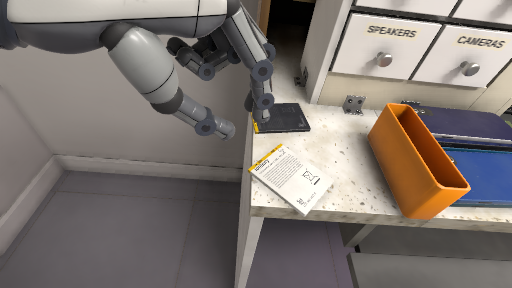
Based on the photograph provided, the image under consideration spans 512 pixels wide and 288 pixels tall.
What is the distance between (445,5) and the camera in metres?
0.272

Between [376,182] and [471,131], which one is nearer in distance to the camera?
[376,182]

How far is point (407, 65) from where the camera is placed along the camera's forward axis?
0.326 meters

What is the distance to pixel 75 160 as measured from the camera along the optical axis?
1070 millimetres

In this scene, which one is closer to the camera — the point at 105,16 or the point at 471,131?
the point at 105,16

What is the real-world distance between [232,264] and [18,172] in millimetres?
890

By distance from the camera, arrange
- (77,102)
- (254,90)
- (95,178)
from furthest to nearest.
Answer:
(95,178)
(77,102)
(254,90)

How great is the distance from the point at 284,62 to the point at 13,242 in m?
1.176

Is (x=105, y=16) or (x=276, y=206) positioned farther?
(x=276, y=206)

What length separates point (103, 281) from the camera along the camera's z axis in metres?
0.826

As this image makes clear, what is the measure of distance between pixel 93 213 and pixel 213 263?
1.813ft

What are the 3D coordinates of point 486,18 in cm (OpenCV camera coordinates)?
(27.6, -15.0, 28.2)

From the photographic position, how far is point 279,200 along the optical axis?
0.251 metres

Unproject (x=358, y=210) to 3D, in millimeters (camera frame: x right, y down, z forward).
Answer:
(110, 71, 253)

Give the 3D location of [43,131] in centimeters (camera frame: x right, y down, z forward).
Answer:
(-86.8, -5.1, 96.2)

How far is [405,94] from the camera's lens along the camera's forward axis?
0.367 meters

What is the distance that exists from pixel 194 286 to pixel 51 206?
703mm

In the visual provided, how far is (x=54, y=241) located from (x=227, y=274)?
2.208 feet

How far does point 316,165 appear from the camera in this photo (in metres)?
0.292

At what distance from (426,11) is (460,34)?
0.061 meters

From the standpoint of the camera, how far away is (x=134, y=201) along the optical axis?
1046 millimetres

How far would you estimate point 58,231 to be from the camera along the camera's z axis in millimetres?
926

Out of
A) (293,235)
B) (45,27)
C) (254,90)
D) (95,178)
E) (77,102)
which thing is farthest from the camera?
(95,178)
